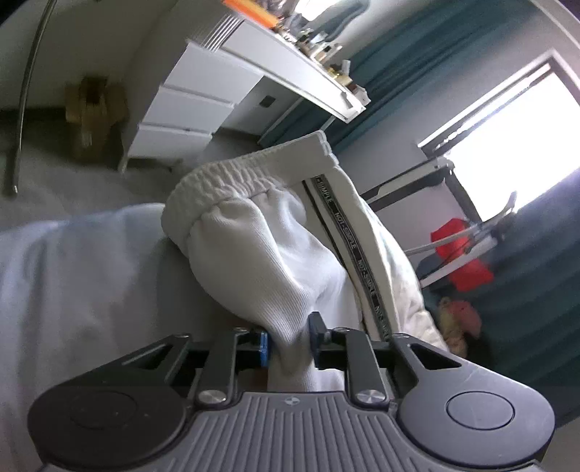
[request] Depth to the point at (444, 302), please.
[A] 49 cm
[B] 135 cm
[C] 223 cm
[D] 82 cm
[reply] [B] 135 cm
[request] Which is nearer to us in this shot, the point at (83, 166) or the point at (495, 265)?
[A] the point at (83, 166)
[B] the point at (495, 265)
[reply] [A] the point at (83, 166)
[request] Estimate how far from the lens the point at (251, 75) is.
[A] 252 cm
[B] 85 cm
[C] 147 cm
[D] 433 cm
[reply] [B] 85 cm
[request] What's the depth of the point at (324, 79) in this frame?
[A] 110 cm
[B] 159 cm
[reply] [A] 110 cm
[request] Find the real distance, not the image one, between the point at (324, 79) and the point at (444, 302).
[A] 238 cm
[B] 134 cm
[C] 424 cm
[reply] [B] 134 cm
[request] What's the camera depth reading for the point at (114, 326)?
[A] 10 cm
[B] 15 cm
[C] 25 cm
[D] 6 cm
[reply] [B] 15 cm
[request] Determine the distance from the point at (251, 75) to the point at (66, 247).
[A] 22 cm
[B] 203 cm
[C] 96 cm
[D] 45 cm
[reply] [C] 96 cm
[request] depth of the point at (66, 247)
[A] 30 cm
[B] 16 cm
[reply] [B] 16 cm
